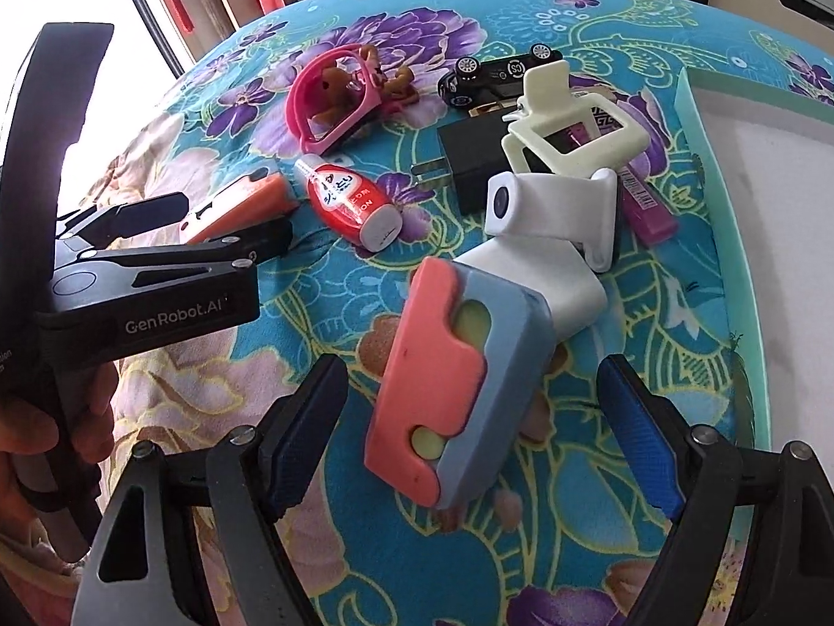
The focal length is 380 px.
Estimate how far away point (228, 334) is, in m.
0.146
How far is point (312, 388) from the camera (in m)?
0.092
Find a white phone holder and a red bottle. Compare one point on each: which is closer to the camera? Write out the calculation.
White phone holder: at (526, 204), depth ≈ 10.5 cm
Red bottle: at (350, 204), depth ≈ 15.1 cm
Depths: 10.5 < 15.1
Closer: white phone holder
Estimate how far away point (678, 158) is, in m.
0.174
